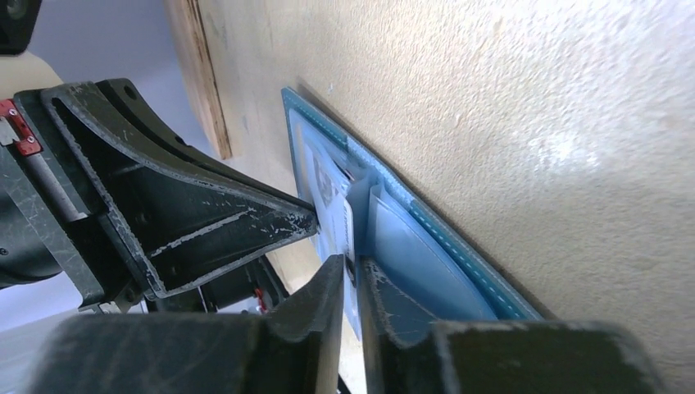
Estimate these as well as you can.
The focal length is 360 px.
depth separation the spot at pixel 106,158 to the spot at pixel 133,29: 406 mm
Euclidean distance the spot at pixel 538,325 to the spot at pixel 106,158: 174 mm
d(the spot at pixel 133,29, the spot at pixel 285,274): 487 mm
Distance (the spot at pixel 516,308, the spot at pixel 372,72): 85 mm
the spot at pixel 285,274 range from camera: 367 mm
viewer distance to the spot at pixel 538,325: 33 mm
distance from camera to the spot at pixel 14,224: 148 mm
